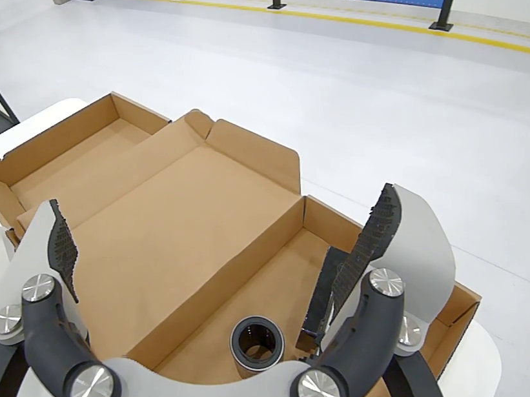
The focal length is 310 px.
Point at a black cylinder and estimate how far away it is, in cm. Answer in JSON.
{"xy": [255, 342], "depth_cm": 32.3}
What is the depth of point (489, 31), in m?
1.86
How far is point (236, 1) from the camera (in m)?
2.95
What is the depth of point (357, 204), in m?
1.25
